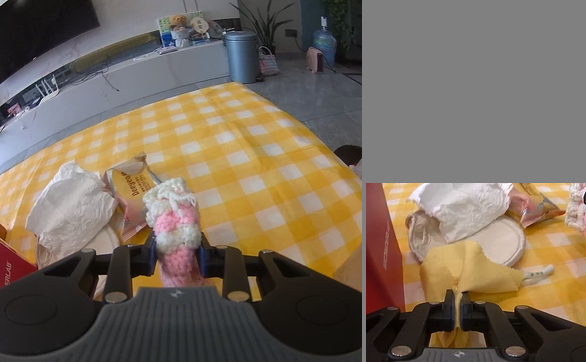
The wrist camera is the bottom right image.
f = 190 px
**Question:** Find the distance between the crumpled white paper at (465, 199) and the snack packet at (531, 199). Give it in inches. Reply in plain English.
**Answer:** Somewhere around 3.6 in.

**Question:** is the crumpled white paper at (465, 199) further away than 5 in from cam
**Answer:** yes

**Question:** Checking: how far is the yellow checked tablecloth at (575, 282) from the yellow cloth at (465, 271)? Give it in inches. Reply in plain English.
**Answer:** It's about 5.1 in.

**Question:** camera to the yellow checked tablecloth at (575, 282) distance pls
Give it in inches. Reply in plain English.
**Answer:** Its depth is about 7.7 in.

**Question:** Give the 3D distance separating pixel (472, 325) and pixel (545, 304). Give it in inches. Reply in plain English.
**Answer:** About 4.1 in.

